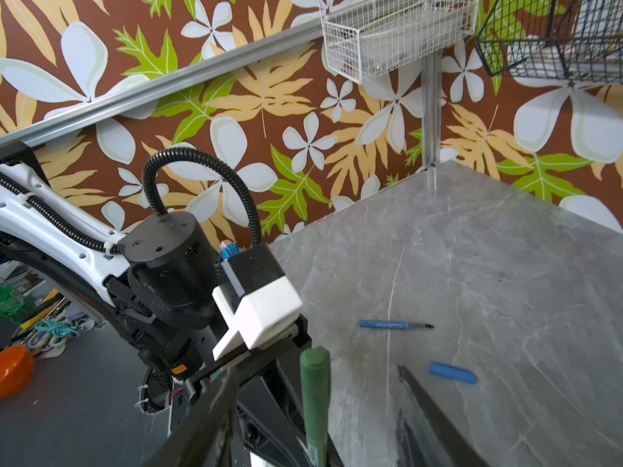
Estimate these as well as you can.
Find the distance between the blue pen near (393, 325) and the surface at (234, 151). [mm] Approximately 498 mm.
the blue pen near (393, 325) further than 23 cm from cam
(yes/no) Yes.
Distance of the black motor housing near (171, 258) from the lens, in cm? Approximately 20 cm.
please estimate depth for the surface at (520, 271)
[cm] Approximately 46 cm.
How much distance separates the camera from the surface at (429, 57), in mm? Approximately 670 mm.
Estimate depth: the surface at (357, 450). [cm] Approximately 34 cm.
